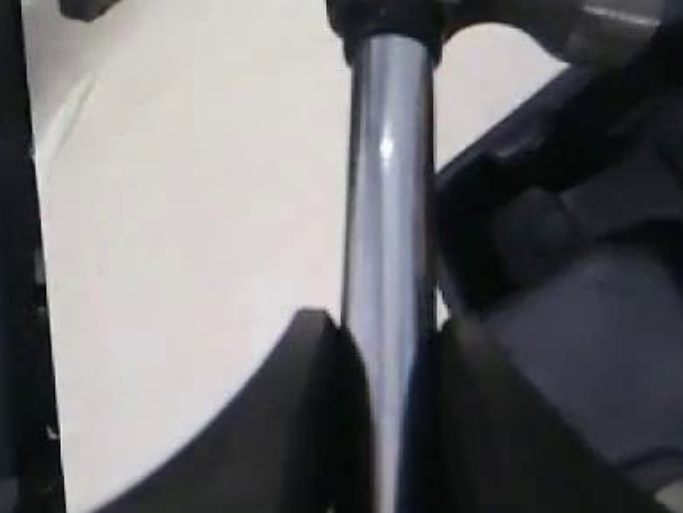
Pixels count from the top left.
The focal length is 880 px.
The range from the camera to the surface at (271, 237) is 0.30 meters.
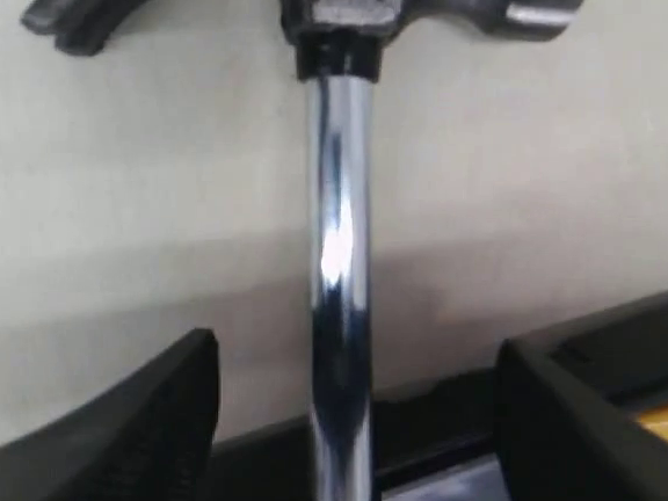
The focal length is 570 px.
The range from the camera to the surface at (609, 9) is 0.14 meters.
